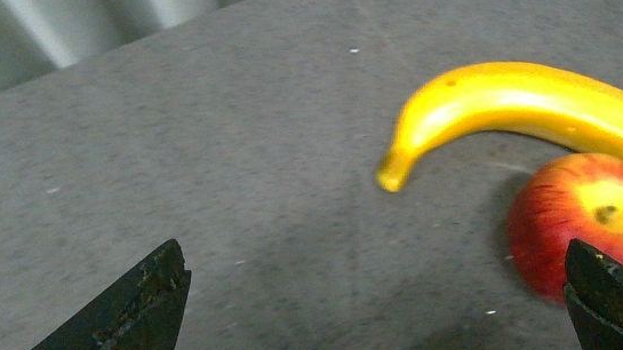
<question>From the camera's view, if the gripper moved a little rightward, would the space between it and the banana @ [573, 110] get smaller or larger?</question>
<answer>Smaller.</answer>
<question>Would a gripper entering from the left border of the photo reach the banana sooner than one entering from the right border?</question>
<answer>No.</answer>
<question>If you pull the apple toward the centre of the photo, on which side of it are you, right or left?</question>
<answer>Left.</answer>
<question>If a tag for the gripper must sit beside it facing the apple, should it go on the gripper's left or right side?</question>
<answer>Right.</answer>
